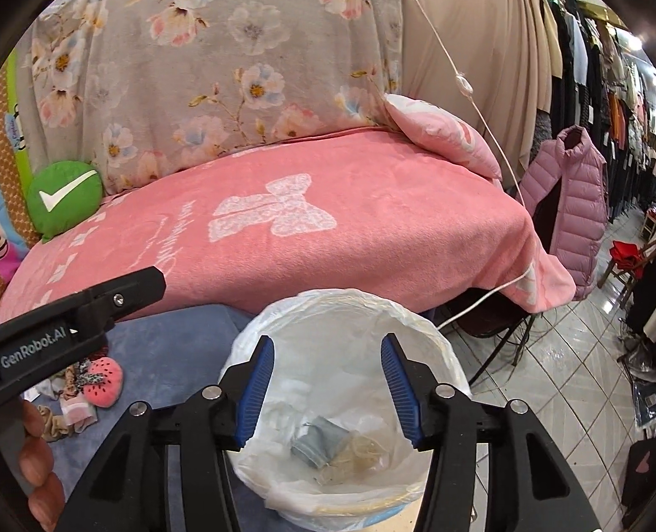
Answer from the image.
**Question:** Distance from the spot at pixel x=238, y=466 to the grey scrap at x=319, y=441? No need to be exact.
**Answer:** Estimated: 21 centimetres.

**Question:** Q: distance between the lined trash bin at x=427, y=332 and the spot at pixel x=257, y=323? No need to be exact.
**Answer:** Estimated: 19 centimetres.

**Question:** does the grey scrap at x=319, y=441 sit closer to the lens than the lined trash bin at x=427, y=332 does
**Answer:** no

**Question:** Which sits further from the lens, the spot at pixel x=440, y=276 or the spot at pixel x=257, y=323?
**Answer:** the spot at pixel x=440, y=276

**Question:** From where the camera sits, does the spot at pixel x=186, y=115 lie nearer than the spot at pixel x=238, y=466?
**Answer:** no

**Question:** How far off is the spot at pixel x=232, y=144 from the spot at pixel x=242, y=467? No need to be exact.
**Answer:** Somewhere around 97 centimetres.

